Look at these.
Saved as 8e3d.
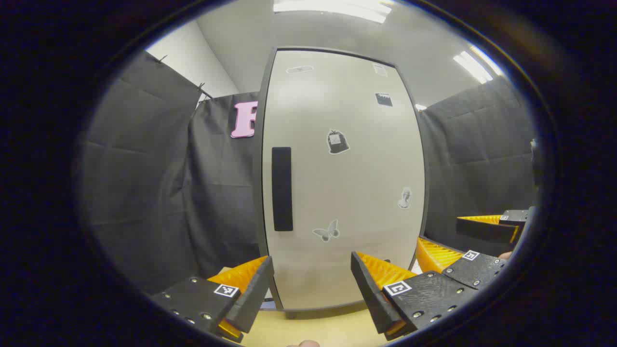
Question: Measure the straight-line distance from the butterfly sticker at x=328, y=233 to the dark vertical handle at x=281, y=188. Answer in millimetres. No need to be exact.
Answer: 130 millimetres.

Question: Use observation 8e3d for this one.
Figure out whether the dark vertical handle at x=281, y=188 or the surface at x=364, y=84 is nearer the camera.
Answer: The dark vertical handle at x=281, y=188.

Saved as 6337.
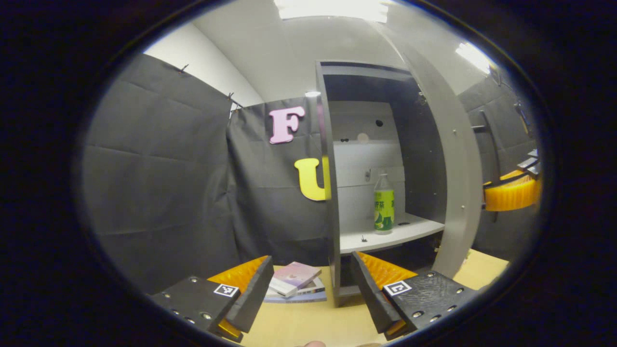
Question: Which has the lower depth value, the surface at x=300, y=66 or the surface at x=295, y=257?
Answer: The surface at x=295, y=257.

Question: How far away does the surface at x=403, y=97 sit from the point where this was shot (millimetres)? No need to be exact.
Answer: 517 millimetres.

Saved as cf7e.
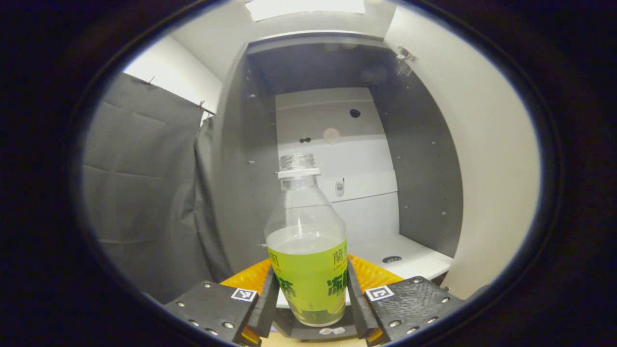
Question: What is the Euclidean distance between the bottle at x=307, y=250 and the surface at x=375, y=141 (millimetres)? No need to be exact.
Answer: 330 millimetres.

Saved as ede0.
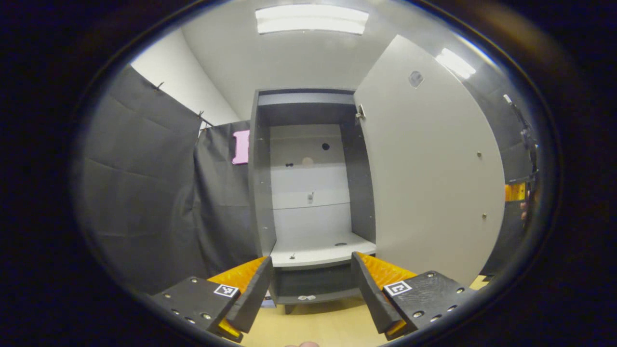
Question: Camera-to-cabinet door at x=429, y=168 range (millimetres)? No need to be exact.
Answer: 236 millimetres.

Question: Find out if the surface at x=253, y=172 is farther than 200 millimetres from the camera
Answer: Yes.

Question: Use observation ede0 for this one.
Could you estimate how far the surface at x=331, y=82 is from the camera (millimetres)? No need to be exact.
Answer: 2161 millimetres.

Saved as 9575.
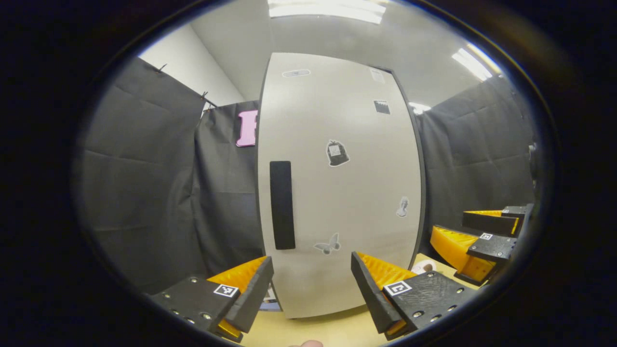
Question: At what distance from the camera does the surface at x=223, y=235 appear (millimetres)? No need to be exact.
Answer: 858 millimetres.

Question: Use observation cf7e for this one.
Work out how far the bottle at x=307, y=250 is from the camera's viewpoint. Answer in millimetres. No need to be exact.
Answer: 92 millimetres.

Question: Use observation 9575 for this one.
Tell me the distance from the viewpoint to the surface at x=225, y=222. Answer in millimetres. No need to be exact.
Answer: 881 millimetres.

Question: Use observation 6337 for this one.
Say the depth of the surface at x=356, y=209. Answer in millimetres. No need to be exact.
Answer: 658 millimetres.

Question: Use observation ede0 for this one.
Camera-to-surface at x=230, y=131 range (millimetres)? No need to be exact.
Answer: 1264 millimetres.

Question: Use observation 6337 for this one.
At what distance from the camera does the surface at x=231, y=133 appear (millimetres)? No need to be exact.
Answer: 1054 millimetres.

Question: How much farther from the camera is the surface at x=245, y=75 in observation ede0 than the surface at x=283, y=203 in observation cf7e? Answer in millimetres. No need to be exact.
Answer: 1678 millimetres.

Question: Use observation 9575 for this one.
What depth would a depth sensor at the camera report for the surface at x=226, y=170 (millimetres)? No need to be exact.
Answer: 983 millimetres.

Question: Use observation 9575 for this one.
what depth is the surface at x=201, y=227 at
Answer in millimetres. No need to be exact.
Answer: 824 millimetres.

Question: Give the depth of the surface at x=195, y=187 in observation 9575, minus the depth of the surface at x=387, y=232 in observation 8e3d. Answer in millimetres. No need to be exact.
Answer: 612 millimetres.

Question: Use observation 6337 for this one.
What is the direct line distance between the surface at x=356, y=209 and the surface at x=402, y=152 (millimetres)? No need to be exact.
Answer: 386 millimetres.

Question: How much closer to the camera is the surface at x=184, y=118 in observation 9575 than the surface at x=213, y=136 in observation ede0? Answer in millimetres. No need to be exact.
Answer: 378 millimetres.

